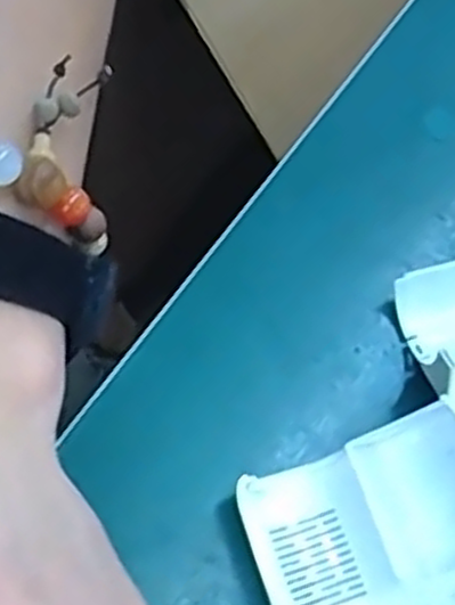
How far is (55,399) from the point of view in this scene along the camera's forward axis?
211 millimetres

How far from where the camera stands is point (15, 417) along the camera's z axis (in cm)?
20.1

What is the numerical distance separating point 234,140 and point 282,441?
5.88 inches

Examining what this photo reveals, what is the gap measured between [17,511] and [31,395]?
29mm

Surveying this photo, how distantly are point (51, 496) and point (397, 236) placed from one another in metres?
0.156

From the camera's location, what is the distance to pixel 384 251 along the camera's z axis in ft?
0.970

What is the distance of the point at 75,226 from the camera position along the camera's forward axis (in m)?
0.221

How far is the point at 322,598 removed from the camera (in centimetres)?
23.4

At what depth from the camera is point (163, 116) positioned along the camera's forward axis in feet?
1.214

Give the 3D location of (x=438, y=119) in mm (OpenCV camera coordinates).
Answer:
(77, -66, 322)

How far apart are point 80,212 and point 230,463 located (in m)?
0.089

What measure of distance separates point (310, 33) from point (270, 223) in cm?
18.5

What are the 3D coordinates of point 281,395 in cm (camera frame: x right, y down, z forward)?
(1.7, 3.0, 26.5)

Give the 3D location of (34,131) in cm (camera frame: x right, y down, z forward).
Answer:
(-4.7, -4.1, 21.4)

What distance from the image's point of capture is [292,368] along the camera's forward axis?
0.882 ft

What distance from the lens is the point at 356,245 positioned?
29.6 centimetres

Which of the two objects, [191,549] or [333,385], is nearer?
[191,549]

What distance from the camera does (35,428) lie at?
0.672ft

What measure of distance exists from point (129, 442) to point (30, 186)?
86mm
